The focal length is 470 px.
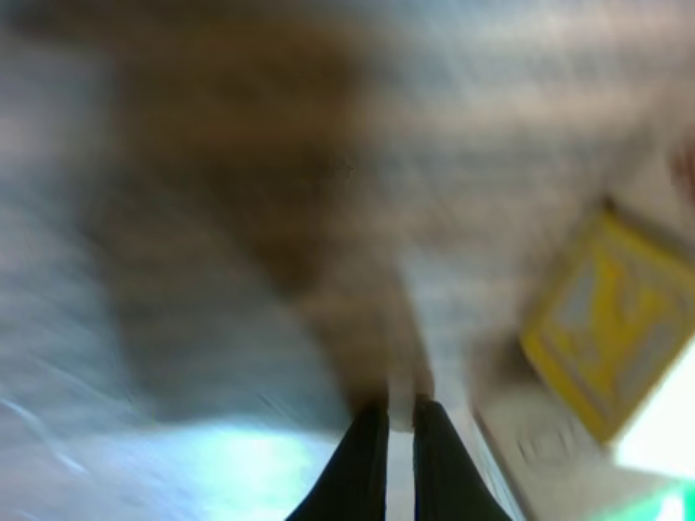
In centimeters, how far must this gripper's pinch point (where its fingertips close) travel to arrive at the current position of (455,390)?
1.6

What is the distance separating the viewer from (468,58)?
0.219ft

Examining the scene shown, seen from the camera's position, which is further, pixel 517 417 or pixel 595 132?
pixel 517 417

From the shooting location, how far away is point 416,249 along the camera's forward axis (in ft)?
0.261

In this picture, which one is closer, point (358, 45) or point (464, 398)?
point (358, 45)

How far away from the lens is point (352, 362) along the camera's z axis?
88 mm

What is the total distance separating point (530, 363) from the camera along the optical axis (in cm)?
9.6

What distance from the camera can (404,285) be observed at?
0.082m

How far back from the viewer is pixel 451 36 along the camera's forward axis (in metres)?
0.065

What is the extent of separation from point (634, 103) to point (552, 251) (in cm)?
2.8

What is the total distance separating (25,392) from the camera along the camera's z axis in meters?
0.081

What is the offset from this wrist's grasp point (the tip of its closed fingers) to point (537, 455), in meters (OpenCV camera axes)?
(0.034, 0.009, 0.006)

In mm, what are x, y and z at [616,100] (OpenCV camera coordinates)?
(44, -26, 73)

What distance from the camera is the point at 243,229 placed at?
74 millimetres

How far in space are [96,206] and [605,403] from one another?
8.1 cm

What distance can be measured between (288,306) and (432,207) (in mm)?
29

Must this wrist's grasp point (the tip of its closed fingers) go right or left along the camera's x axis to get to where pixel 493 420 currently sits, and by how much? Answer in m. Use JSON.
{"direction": "right", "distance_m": 0.023}

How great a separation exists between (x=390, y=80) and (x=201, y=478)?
82 mm

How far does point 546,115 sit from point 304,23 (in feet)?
0.129

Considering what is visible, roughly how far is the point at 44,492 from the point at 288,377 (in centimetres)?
4.9

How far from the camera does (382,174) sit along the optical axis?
73mm

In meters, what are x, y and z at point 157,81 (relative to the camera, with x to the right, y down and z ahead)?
(-0.024, -0.023, 0.063)

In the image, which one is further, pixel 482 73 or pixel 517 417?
pixel 517 417

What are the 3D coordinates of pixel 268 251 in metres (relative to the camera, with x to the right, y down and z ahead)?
(-0.012, -0.001, 0.076)
